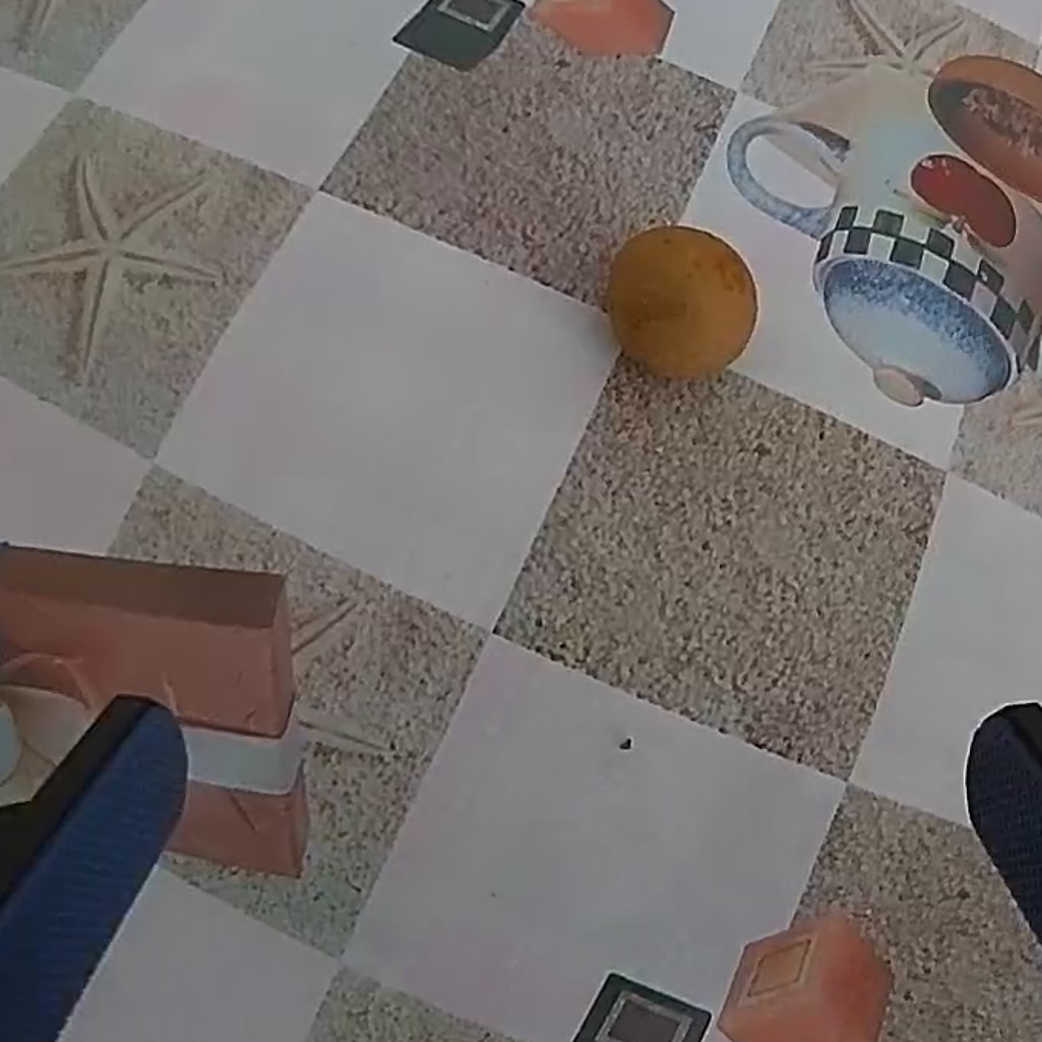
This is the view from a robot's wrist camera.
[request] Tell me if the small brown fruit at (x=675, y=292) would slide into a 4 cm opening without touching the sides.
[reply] Yes
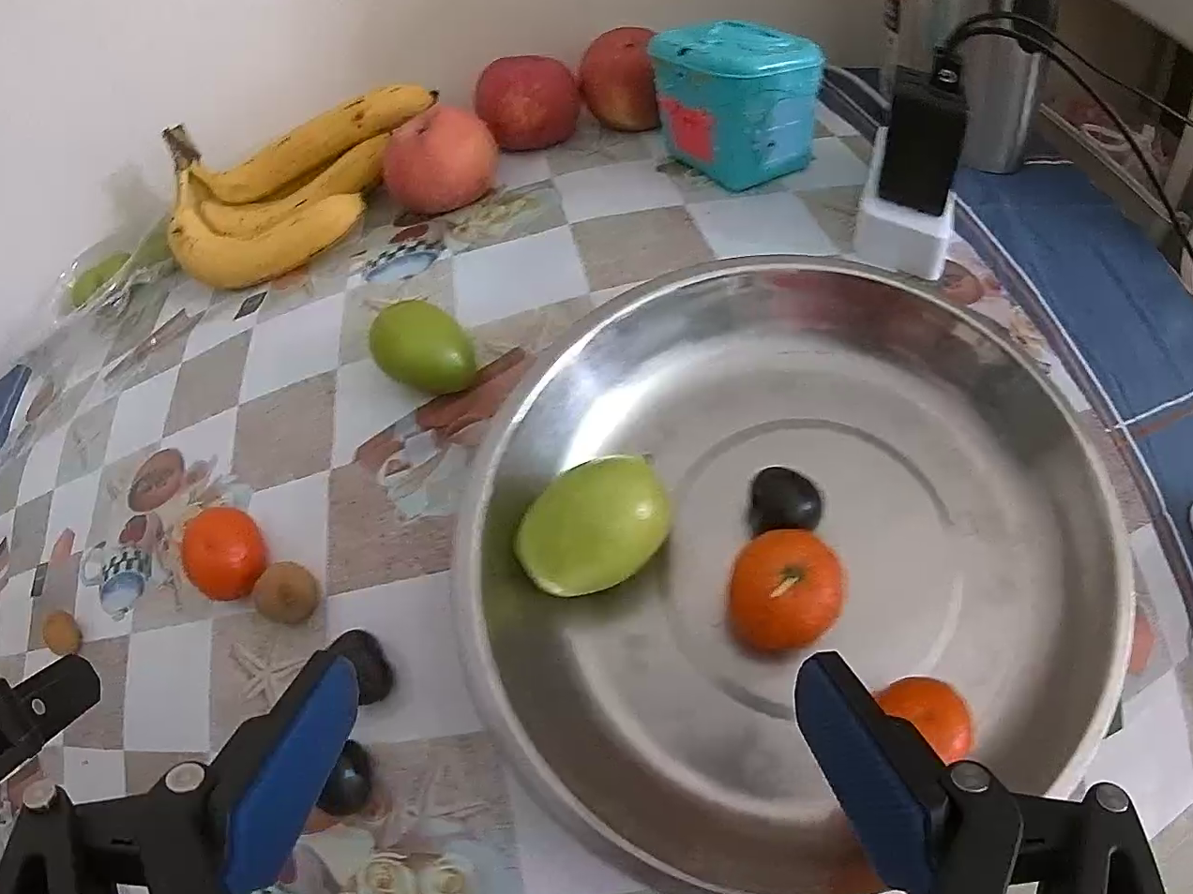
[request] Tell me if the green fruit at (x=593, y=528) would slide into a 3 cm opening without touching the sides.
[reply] No
